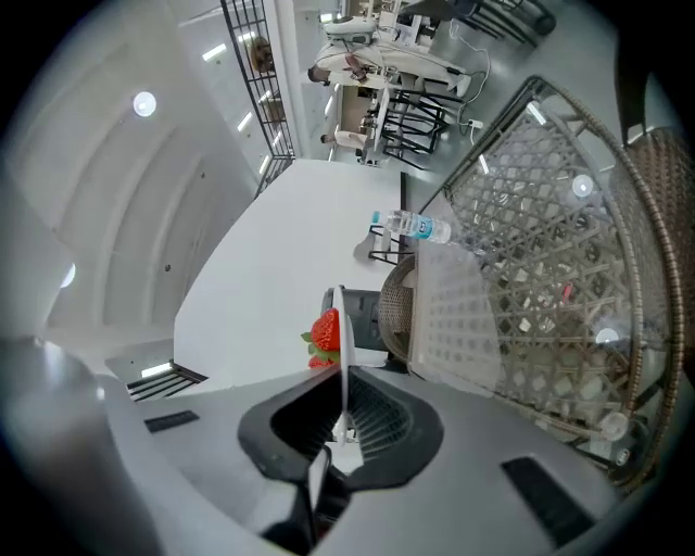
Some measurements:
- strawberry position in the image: (326,331)
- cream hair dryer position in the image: not found
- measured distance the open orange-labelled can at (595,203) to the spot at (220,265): no open orange-labelled can in view
